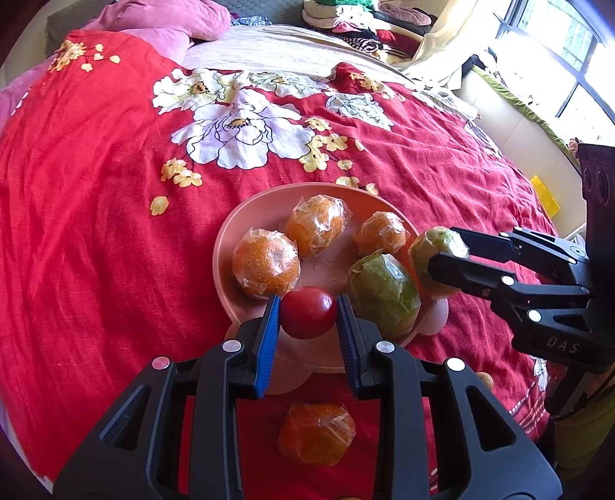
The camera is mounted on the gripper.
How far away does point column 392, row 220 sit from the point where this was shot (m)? 0.165
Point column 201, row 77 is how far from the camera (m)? 0.285
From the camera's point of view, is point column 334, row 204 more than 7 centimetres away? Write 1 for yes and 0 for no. 1
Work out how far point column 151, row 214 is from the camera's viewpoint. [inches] 5.9
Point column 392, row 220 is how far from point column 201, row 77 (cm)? 36.7
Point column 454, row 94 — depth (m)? 1.313
